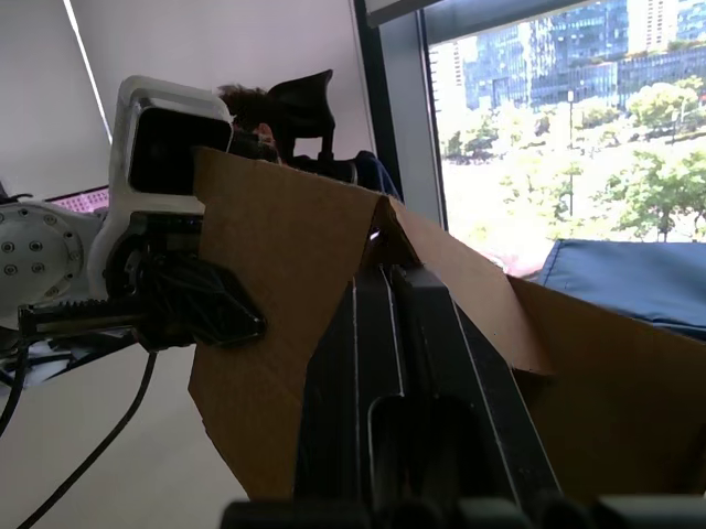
Who's closer to the camera, point [203, 276] or point [198, 99]? -> Point [203, 276]
Checking: how far is point [173, 228] from my camera right now? -> 18.7 centimetres
Distance of point [221, 269] from the lens? -> 16.0 centimetres
How far does point [88, 313] lie from the point of view of this shot? -> 16.7 centimetres
Estimate the real-world distance between point [221, 269] and point [203, 276]. -> 0.7 centimetres
Work out how far point [360, 236] is from the camera's viewpoint. -> 10.1 centimetres
Compute the depth of point [478, 359] in camera coordinates. -> 6.6 centimetres
